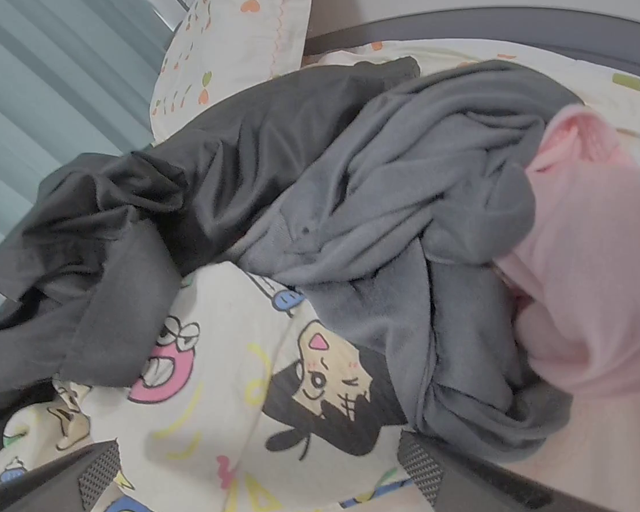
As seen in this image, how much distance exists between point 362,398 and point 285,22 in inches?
15.36

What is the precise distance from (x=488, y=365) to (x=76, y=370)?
152mm

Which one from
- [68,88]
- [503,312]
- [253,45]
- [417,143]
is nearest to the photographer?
[503,312]

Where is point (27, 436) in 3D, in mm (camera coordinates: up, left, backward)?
(-93, 149, -88)

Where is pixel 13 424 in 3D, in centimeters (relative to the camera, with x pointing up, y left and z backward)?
(-9.2, 16.7, -9.1)

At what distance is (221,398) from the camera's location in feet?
0.30

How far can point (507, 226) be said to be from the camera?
0.248ft

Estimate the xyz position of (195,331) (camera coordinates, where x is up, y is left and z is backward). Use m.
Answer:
(-0.030, 0.048, -0.107)

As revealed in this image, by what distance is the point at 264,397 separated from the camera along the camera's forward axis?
0.09 metres

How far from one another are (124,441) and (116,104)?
1392mm

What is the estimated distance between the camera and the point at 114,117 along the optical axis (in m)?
1.01

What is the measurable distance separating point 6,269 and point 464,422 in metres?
0.20

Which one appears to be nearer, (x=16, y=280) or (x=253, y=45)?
(x=16, y=280)

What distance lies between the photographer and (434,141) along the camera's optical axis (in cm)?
9.5

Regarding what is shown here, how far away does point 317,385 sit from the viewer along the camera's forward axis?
9.4cm

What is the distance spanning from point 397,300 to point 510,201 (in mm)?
43

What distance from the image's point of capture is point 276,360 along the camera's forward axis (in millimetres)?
97

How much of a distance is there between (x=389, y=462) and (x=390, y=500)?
0.02m

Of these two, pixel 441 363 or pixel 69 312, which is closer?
pixel 441 363

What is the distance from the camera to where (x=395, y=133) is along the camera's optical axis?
10.8 centimetres

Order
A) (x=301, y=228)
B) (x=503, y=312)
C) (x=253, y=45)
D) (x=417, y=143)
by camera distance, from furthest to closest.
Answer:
(x=253, y=45) → (x=301, y=228) → (x=417, y=143) → (x=503, y=312)

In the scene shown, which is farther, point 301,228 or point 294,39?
point 294,39

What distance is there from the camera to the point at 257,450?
8.4cm
